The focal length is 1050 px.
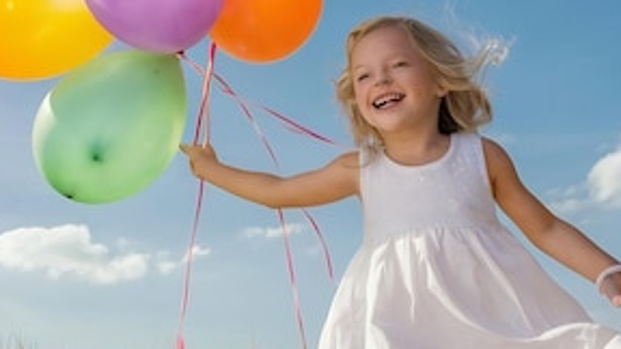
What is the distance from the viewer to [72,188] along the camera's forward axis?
290 centimetres

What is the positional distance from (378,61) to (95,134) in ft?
2.55

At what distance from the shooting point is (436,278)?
8.37ft

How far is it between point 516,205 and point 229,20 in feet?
3.15

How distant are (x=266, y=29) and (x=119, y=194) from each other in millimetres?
628

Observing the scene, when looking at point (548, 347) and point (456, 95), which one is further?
point (456, 95)

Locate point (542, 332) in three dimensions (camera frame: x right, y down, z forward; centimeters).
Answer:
(54, 37, 249)

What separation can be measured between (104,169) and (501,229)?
1063 millimetres

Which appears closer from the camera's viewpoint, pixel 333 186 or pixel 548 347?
pixel 548 347

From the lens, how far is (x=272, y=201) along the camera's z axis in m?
2.91

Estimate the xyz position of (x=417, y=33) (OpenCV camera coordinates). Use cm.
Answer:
(28, -38, 280)

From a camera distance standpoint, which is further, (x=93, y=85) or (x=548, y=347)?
(x=93, y=85)

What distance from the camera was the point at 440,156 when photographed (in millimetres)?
2747

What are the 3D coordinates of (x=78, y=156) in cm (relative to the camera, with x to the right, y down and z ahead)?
(-62, -5, 283)

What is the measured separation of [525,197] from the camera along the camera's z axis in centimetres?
274

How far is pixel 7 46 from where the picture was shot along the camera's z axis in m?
2.86

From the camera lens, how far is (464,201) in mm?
2680

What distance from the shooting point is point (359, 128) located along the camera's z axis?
2.88m

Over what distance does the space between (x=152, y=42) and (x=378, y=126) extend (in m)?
0.63

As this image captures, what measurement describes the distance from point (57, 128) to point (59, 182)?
0.15m

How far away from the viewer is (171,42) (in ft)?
9.07
